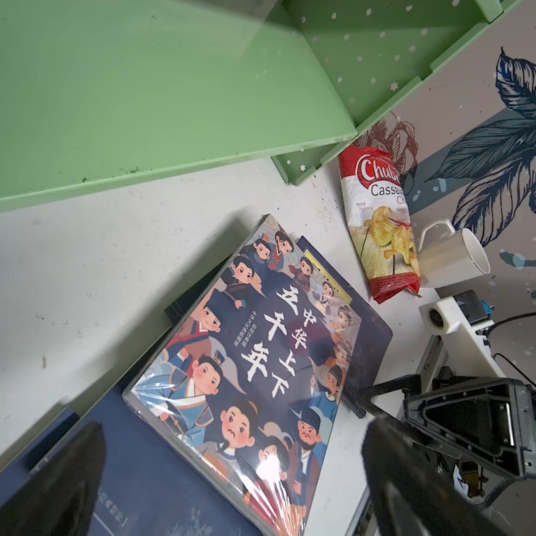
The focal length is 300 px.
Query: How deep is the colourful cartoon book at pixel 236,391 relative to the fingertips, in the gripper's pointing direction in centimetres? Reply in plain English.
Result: 11.6 centimeters.
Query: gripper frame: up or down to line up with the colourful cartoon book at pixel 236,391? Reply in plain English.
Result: In the end effector's frame, the vertical direction toward the colourful cartoon book at pixel 236,391 is down.
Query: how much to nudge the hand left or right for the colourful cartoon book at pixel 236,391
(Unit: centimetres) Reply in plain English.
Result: For the colourful cartoon book at pixel 236,391: 0.5 centimeters right.
